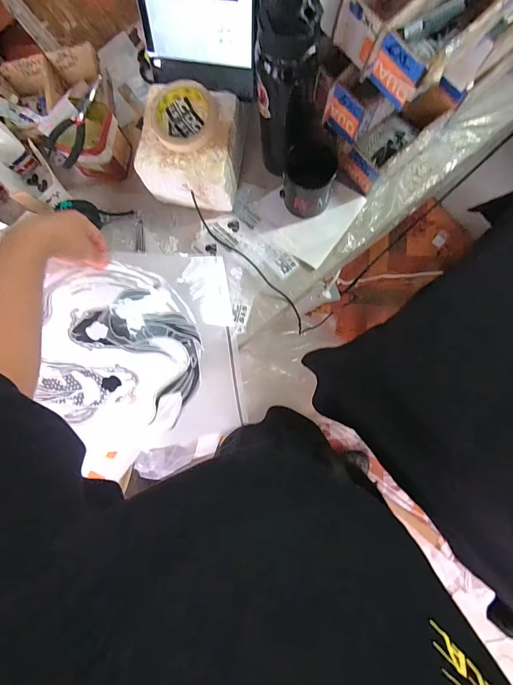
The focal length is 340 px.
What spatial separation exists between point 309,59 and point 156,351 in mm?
431

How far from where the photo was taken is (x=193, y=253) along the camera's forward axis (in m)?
0.608

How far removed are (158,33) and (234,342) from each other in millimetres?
453

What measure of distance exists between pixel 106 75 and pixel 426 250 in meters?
1.137

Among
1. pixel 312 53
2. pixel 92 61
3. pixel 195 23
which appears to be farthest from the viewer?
pixel 92 61

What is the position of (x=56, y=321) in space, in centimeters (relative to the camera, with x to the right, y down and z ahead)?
(-28.5, -3.0, 48.7)

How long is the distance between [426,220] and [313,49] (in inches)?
42.23

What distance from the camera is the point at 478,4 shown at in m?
0.410

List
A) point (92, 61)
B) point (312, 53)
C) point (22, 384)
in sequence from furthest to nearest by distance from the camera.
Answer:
point (92, 61) → point (312, 53) → point (22, 384)

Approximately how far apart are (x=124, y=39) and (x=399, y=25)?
1.717ft

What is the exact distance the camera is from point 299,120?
0.477 m

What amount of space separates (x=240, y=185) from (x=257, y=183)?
0.101ft

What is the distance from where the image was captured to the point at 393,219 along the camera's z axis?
0.590m

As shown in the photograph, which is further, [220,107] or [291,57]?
[220,107]

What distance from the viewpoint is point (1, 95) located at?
0.586 m

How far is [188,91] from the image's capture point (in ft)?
1.661

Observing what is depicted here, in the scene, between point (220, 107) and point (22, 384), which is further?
point (220, 107)

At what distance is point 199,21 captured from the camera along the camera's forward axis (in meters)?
0.449

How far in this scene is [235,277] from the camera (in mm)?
592

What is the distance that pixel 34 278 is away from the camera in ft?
1.214

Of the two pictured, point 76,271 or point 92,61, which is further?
point 92,61

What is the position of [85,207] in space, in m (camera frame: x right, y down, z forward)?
(-0.287, -0.227, 0.573)

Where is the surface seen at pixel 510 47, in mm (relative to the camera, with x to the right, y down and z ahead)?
(365, -424, 491)
